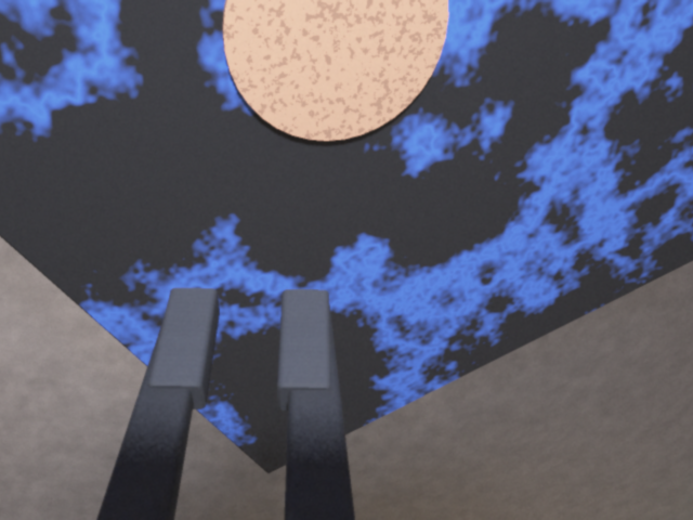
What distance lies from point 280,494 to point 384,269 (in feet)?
5.20

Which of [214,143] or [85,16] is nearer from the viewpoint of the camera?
[85,16]

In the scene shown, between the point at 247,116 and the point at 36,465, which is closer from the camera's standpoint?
the point at 247,116

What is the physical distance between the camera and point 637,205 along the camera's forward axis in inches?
13.78

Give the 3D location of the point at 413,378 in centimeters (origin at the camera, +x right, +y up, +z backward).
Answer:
(4.3, -7.8, -39.2)

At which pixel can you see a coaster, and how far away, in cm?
(332, 60), 24.6 cm

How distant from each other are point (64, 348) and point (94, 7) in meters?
1.15

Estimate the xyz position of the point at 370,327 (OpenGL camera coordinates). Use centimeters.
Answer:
(1.4, -4.0, -35.3)

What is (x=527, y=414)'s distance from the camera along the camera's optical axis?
1816 mm

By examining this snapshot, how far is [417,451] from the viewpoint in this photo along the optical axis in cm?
178.5

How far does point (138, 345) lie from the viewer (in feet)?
1.03

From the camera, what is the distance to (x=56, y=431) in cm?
135.2

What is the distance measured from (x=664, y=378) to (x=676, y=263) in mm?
1720

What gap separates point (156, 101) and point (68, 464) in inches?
57.13

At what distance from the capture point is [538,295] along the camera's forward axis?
1.230ft

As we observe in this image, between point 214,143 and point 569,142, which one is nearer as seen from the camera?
point 214,143

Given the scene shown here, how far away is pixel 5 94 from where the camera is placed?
8.76 inches

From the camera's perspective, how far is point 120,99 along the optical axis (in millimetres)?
236
